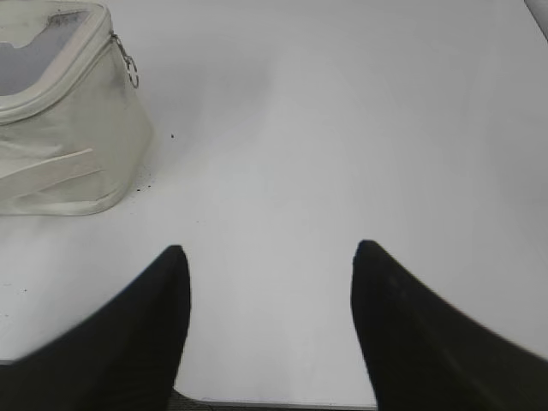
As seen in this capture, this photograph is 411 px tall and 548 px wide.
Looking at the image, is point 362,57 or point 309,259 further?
point 362,57

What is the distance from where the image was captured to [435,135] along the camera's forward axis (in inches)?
15.73

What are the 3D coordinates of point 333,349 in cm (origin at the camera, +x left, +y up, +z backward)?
(-4.1, -11.4, -30.1)

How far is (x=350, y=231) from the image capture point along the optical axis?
1.159 feet

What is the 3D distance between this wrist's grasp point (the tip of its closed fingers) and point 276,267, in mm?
224

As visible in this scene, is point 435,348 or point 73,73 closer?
point 435,348

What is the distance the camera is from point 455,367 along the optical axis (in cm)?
6.4

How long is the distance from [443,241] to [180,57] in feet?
1.191

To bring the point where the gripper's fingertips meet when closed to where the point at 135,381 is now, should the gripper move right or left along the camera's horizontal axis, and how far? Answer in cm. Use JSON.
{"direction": "left", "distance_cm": 2.4}

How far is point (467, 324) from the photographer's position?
79 millimetres

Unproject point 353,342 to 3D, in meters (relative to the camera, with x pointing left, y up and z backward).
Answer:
(-0.055, -0.109, -0.302)

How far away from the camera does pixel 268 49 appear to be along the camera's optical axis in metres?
0.499

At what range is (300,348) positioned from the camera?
0.305 metres

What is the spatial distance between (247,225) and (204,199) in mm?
52

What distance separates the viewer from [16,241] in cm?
38.8

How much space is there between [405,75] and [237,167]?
0.674 ft

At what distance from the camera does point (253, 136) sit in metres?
0.425

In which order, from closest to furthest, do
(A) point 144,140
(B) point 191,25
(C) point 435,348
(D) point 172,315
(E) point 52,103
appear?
(C) point 435,348 < (D) point 172,315 < (E) point 52,103 < (A) point 144,140 < (B) point 191,25

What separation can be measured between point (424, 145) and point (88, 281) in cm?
32.1

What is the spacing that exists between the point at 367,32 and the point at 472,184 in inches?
9.03

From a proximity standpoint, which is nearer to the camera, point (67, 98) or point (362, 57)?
point (67, 98)

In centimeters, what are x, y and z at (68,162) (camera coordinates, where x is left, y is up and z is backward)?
(15.9, 2.1, -32.6)

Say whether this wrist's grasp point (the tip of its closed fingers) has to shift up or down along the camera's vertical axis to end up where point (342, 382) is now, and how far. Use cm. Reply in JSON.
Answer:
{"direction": "down", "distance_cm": 10.6}

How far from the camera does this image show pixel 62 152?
32.0cm

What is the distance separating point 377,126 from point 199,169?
0.179 m

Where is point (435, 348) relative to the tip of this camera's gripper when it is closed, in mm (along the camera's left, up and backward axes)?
(-28, -1, 51)

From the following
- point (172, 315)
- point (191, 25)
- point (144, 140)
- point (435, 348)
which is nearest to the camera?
point (435, 348)
